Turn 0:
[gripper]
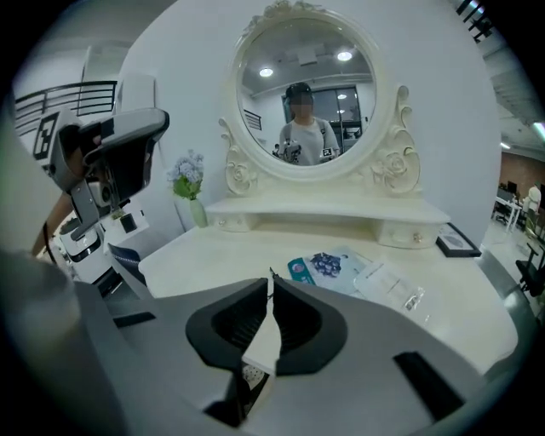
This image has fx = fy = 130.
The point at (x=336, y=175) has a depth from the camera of 336 mm.
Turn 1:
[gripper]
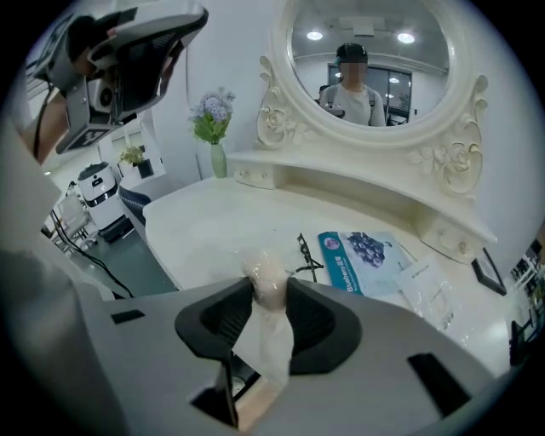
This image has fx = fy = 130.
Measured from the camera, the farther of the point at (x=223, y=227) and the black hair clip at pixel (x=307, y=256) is the point at (x=223, y=227).
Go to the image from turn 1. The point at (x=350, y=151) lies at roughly 275 mm from the camera.
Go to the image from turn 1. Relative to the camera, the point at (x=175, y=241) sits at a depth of 207 mm.
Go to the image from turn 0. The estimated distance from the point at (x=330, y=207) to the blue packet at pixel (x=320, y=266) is 143 mm.
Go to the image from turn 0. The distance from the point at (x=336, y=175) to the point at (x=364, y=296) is 302 mm.
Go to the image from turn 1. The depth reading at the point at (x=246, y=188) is 381 mm.
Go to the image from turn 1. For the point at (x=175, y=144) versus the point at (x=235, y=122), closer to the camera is the point at (x=235, y=122).
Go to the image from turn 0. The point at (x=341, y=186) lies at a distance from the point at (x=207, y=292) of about 387 mm.
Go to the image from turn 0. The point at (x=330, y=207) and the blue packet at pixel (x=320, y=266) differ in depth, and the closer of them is the blue packet at pixel (x=320, y=266).
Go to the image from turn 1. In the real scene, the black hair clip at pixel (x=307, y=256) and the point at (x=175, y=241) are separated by 234 mm, point to point.
